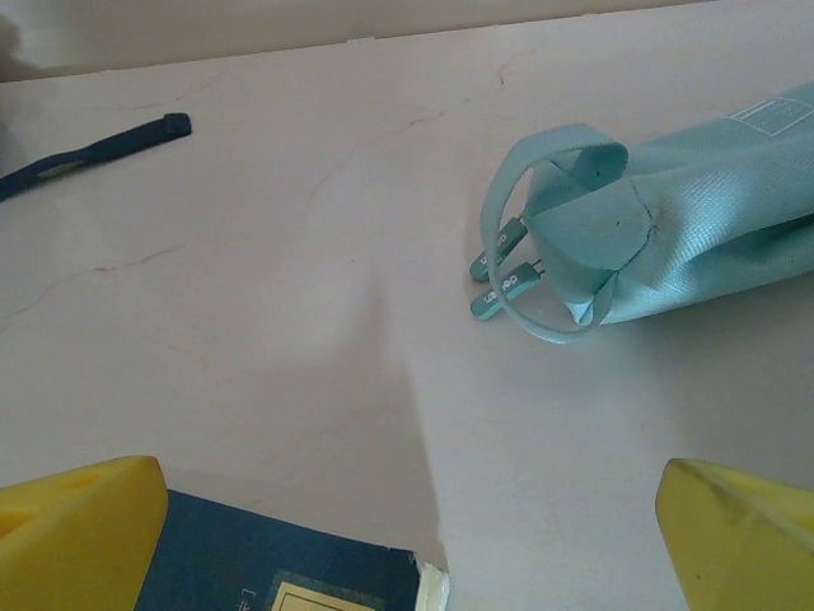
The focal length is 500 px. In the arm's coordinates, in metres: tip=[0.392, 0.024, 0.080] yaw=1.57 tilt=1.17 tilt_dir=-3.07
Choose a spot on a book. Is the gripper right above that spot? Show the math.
Book: pixel (221, 556)
Going straight down, the gripper lands at: (443, 567)
Offset right in the picture ≈ -0.063 m
Offset up in the picture ≈ 0.001 m
Picture right, in the arm's axes = (cos(yaw), sin(yaw)) = (cos(1.57), sin(1.57)) = (0.001, 1.000)
Picture up, in the arm's axes = (-sin(yaw), cos(yaw)) = (-1.000, 0.001)
Move = offset right · picture right + offset up · picture up = -0.063 · (0.001, 1.000) + 0.001 · (-1.000, 0.001) = (-0.001, -0.063) m
Goal = tip + move = (0.392, 0.024) + (-0.001, -0.063) = (0.391, -0.039) m
Length of the move = √((-0.001)² + (-0.063)²) = 0.063 m
Lined up (within 0.02 m)? 0.063 ≥ 0.02, so no
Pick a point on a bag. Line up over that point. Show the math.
Bag: pixel (696, 215)
Going straight down, the gripper lands at: (443, 567)
Offset right in the picture ≈ 0.078 m
Offset up in the picture ≈ 0.072 m
Picture right, in the arm's axes = (cos(yaw), sin(yaw)) = (cos(1.57), sin(1.57)) = (0.001, 1.000)
Picture up, in the arm's axes = (-sin(yaw), cos(yaw)) = (-1.000, 0.001)
Move = offset right · picture right + offset up · picture up = 0.078 · (0.001, 1.000) + 0.072 · (-1.000, 0.001) = (-0.072, 0.078) m
Goal = tip + move = (0.392, 0.024) + (-0.072, 0.078) = (0.320, 0.102) m
Length of the move = √((-0.072)² + 0.078²) = 0.106 m
Lined up before the move (within 0.02 m)? 0.106 ≥ 0.02, so no
